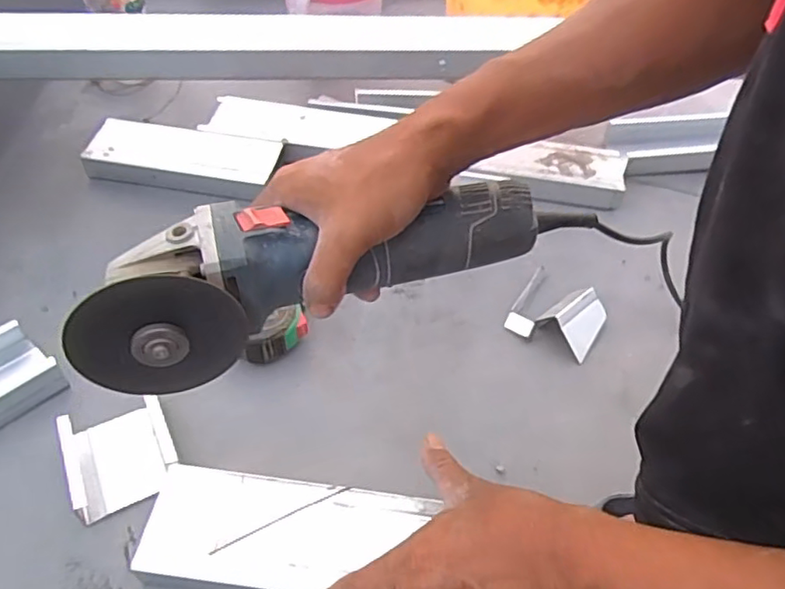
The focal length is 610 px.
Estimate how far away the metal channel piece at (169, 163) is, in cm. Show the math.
Edge pixels: (87, 145), (271, 173)
Real size ≈ 22.1 cm
Apparent size = √((271 - 87)² + (173 - 145)²) = 186 px
Distance from the camera = focal length · real size / apparent size = 610 · 22.1 / 186 = 72.5 cm
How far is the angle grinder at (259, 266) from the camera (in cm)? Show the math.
Edge pixels: (71, 368), (524, 184)
Real size ≈ 30.8 cm
Apparent size = √((524 - 71)² + (368 - 184)²) = 489 px
Distance from the camera = focal length · real size / apparent size = 610 · 30.8 / 489 = 38.4 cm
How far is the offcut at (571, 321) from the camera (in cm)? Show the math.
Edge pixels: (509, 313), (590, 350)
Real size ≈ 8.7 cm
Apparent size = √((590 - 509)² + (350 - 313)²) = 89 px
Distance from the camera = focal length · real size / apparent size = 610 · 8.7 / 89 = 59.6 cm
